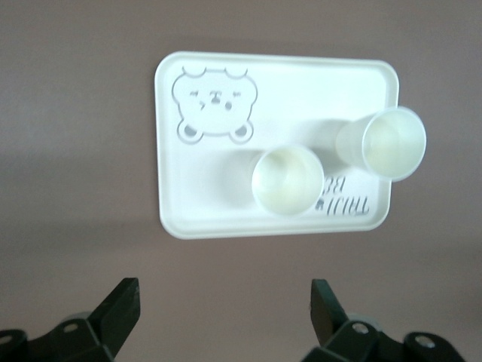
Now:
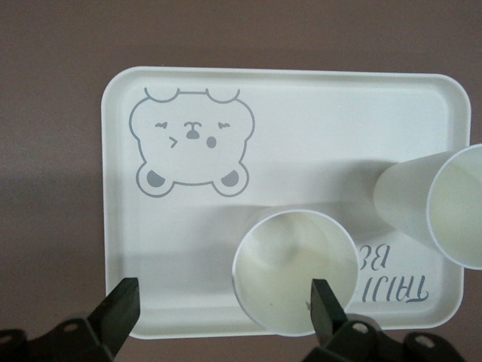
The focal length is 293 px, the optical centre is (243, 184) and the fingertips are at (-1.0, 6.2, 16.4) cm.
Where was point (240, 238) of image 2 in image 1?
[247, 172]
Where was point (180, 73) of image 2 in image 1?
[207, 57]
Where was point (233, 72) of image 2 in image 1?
[243, 57]
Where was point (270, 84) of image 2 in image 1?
[268, 66]
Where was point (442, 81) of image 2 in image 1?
[381, 65]
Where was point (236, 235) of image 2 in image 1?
[244, 170]
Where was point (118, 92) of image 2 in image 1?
[165, 70]
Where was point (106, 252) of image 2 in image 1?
[160, 180]
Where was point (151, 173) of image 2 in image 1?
[187, 127]
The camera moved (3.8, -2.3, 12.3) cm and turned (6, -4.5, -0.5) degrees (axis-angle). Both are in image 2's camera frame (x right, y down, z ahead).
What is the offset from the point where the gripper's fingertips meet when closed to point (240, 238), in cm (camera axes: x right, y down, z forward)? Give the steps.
In image 1: (247, 172)
Lens distortion: small
Without the rotation = (247, 172) rotated by (-6, 4.5, 0.5) degrees = (270, 203)
Shift in y = 203 - 238 = -35 px
Pixels from centre = 203 - 184 = 19 px
Depth = (focal length × move down - pixels from centre × move ahead) / shift = (293 × (-2.3) - 19 × 12.3) / (-35) = (-673.9 - 233.7) / (-35) = -907.6 / (-35) = 25.9 cm
Right of the camera = (x - centre x) × depth / focal length = (240 - 243) × 25.9 / 293 = -0.3 cm
Down from the camera = (y - centre y) × depth / focal length = (238 - 184) × 25.9 / 293 = 4.8 cm
From the fingertips = (right, down, depth) - fingertips = (-0.3, 4.8, 25.9) - (-1.0, 6.2, 16.4) = (0.7, -1.4, 9.5) cm
Would closing now pinch that exact spot? no
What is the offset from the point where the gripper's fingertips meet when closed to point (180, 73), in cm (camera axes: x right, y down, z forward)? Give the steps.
In image 1: (207, 57)
Lens distortion: small
Without the rotation = (207, 57) rotated by (-6, 4.5, 0.5) degrees = (232, 92)
Shift in x = 232 - 180 = 52 px
Pixels from centre = 232 - 243 = -11 px
Depth = (focal length × move right - pixels from centre × move ahead) / shift = (293 × 3.8 - (-11) × 12.3) / 52 = (1113.4 - (-135.3)) / 52 = 1248.7 / 52 = 24.0 cm
Right of the camera = (x - centre x) × depth / focal length = (180 - 243) × 24.0 / 293 = -5.2 cm
Down from the camera = (y - centre y) × depth / focal length = (73 - 184) × 24.0 / 293 = -9.1 cm
From the fingertips = (right, down, depth) - fingertips = (-5.2, -9.1, 24.0) - (-1.0, 6.2, 16.4) = (-4.2, -15.3, 7.6) cm
Would closing now pinch that exact spot? no
